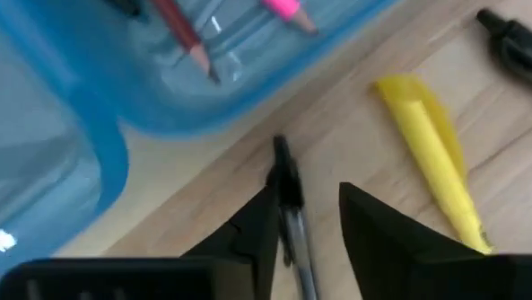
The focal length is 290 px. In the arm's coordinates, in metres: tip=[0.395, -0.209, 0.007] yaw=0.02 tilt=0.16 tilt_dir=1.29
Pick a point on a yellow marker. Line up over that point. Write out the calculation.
Yellow marker: at (434, 152)
Spot straight below the gripper: (304, 189)
Offset right in the picture: about 0.047 m
Offset up in the picture: about 0.015 m
Picture right, in the arm's axes = (cos(yaw), sin(yaw)) = (cos(0.02), sin(0.02)) = (1.000, 0.020)
Picture up, in the arm's axes = (-sin(yaw), cos(yaw)) = (-0.020, 1.000)
Move = offset right * picture right + offset up * picture up = 0.047 * (1.000, 0.020) + 0.015 * (-0.020, 1.000) = (0.047, 0.016) m
New position = tip + move = (0.395, -0.209) + (0.047, 0.016) = (0.442, -0.193) m
Distance to move = sqrt(0.047^2 + 0.016^2) = 0.050 m
Already lined up (within 0.02 m)? 0.050 >= 0.02, so no
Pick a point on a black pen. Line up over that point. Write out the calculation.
Black pen: at (290, 205)
Spot straight below the gripper: (304, 189)
Offset right in the picture: about -0.006 m
Offset up in the picture: about -0.006 m
Picture right, in the arm's axes = (cos(yaw), sin(yaw)) = (cos(0.02), sin(0.02)) = (1.000, 0.020)
Picture up, in the arm's axes = (-sin(yaw), cos(yaw)) = (-0.020, 1.000)
Move = offset right * picture right + offset up * picture up = -0.006 * (1.000, 0.020) + (-0.006) * (-0.020, 1.000) = (-0.006, -0.006) m
New position = tip + move = (0.395, -0.209) + (-0.006, -0.006) = (0.389, -0.215) m
Distance to move = sqrt((-0.006)^2 + (-0.006)^2) = 0.008 m
Already lined up (within 0.02 m)? 0.008 < 0.02, so yes
